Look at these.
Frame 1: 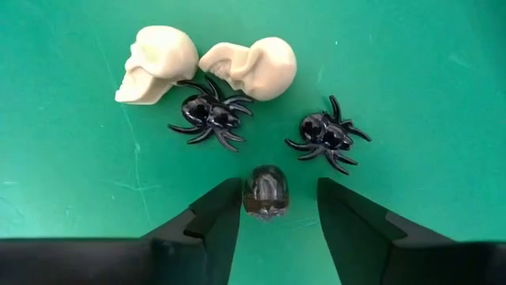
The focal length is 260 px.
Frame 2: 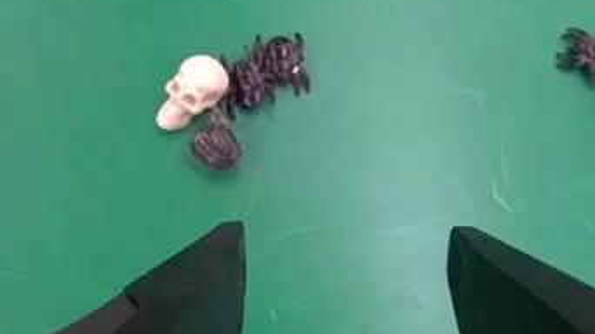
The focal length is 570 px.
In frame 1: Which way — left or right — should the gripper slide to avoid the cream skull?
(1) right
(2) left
(1) right
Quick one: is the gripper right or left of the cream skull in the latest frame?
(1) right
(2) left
(1) right
